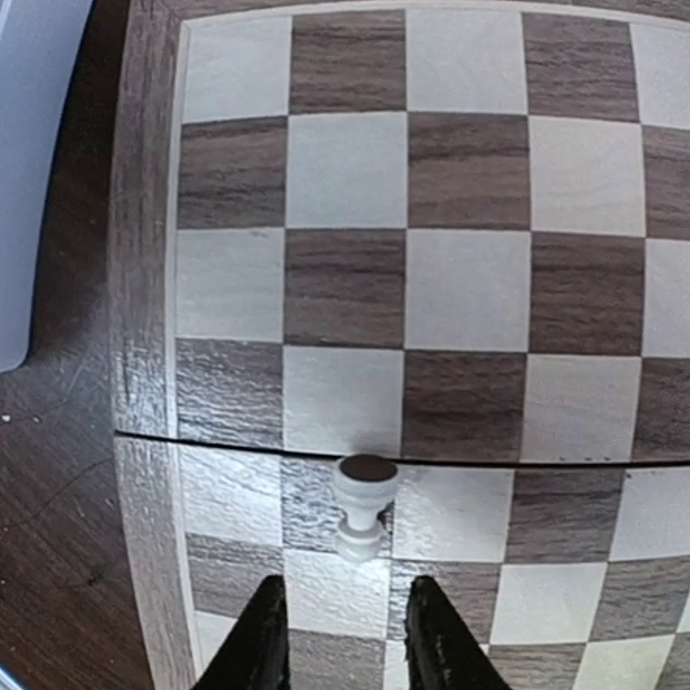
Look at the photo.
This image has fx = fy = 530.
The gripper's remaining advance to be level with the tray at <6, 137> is 0.093 m.
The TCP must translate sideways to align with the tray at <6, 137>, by 0.112 m left.
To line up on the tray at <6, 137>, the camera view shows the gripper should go up.
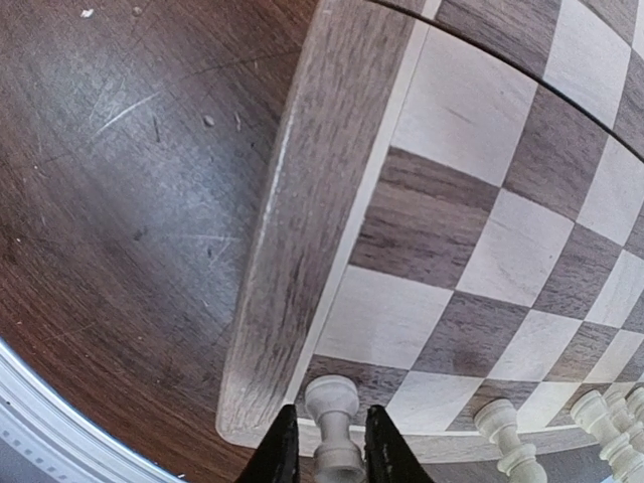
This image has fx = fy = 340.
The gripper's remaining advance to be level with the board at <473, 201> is 0.012 m.
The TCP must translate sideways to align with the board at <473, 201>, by 0.034 m right.
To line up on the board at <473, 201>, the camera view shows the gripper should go up.
